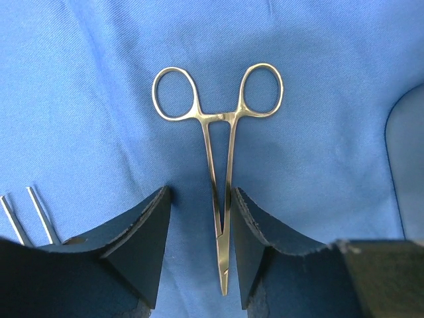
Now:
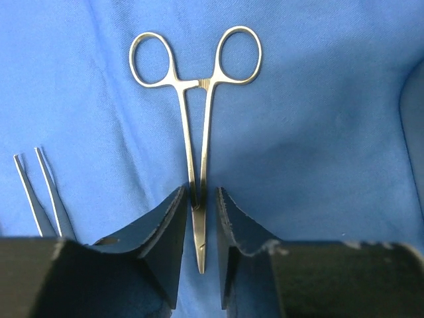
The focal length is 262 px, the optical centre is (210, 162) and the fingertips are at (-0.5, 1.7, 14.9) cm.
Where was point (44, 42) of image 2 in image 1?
[36, 72]
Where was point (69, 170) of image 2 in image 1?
[68, 207]
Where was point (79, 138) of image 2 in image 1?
[80, 173]
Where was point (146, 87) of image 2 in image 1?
[169, 120]
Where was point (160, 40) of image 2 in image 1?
[184, 74]
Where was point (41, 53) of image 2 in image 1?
[32, 84]
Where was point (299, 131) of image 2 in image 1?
[305, 159]
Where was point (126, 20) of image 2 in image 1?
[132, 51]
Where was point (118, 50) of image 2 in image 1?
[124, 82]
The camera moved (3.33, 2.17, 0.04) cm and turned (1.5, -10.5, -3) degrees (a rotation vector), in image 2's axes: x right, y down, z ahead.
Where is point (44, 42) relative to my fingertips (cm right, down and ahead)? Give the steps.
In image 1: (36, 72)
Lens distortion: small
With the camera's turn undone = (36, 72) rotated by (-1.5, 10.5, 3) degrees = (103, 81)
Disparity in x = 103 − 44 = 59 px
Pixels from centre = 103 − 210 = -107 px
Depth = (focal length × move right − pixels from centre × move ahead) ÷ disparity = (262 × 3.33 − (-107) × 0.04) ÷ 59 = (872.46 − (-4.28)) ÷ 59 = 876.74 ÷ 59 = 14.9 cm
Right of the camera ≈ -9.6 cm
Down from the camera ≈ -6.9 cm
From the fingertips = (right, down, depth) − fingertips = (-9.6, -6.9, 14.9) − (-0.5, 1.7, 14.9) = (-9.1, -8.6, 0.0) cm
Is that point where the fingertips would close? no
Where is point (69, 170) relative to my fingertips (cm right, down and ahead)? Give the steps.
In image 1: (68, 207)
Lens distortion: small
With the camera's turn undone = (68, 207) rotated by (-1.5, 10.5, 3) degrees = (123, 205)
Disparity in x = 123 − 69 = 54 px
Pixels from centre = 123 − 210 = -87 px
Depth = (focal length × move right − pixels from centre × move ahead) ÷ disparity = (262 × 3.33 − (-87) × 0.04) ÷ 54 = (872.46 − (-3.48)) ÷ 54 = 875.94 ÷ 54 = 16.2 cm
Right of the camera ≈ -8.9 cm
Down from the camera ≈ 0.5 cm
From the fingertips = (right, down, depth) − fingertips = (-8.9, 0.5, 16.2) − (-0.5, 1.7, 14.9) = (-8.4, -1.2, 1.3) cm
Is that point where the fingertips would close? no
